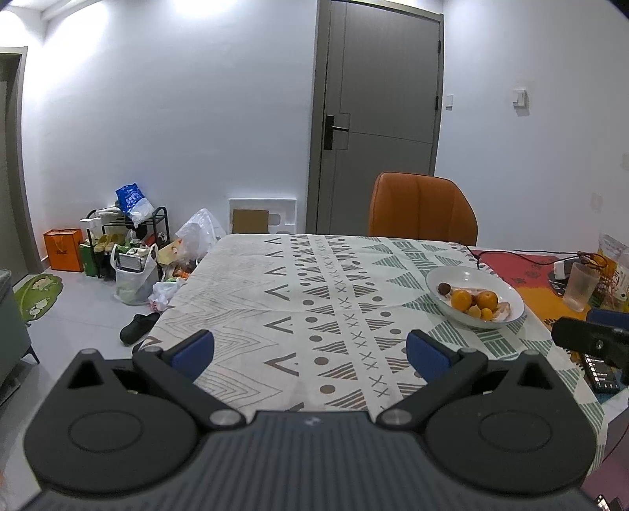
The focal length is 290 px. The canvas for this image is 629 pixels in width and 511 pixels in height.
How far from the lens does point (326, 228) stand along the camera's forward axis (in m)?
2.031

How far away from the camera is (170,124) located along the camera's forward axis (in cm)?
164.0

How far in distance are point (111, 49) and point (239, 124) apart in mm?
1262

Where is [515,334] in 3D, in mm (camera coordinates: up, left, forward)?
(-128, -362, 417)

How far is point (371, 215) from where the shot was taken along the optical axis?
37.97 inches

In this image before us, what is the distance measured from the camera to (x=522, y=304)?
439 millimetres

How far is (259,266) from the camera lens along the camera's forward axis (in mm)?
600

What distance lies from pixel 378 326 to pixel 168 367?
1.308 ft

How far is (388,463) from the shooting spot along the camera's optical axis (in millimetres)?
45

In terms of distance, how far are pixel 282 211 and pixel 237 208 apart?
0.300 m

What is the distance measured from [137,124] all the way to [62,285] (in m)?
1.353

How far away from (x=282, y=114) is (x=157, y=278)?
132.6 centimetres

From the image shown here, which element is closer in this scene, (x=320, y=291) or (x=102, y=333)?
(x=320, y=291)

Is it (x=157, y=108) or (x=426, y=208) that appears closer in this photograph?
(x=426, y=208)

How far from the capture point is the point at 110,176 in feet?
5.657

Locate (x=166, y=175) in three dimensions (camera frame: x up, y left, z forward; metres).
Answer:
(0.600, 1.010, 1.787)

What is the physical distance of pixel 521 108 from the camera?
949mm

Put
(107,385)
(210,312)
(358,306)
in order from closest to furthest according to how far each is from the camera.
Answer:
(107,385) < (210,312) < (358,306)

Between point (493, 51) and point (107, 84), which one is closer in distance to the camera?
point (493, 51)

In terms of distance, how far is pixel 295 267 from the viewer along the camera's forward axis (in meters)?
0.601

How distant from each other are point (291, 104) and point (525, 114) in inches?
53.65

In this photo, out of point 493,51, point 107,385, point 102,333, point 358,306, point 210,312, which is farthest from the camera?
point 102,333

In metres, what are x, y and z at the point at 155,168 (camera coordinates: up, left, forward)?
(0.657, 1.088, 1.752)
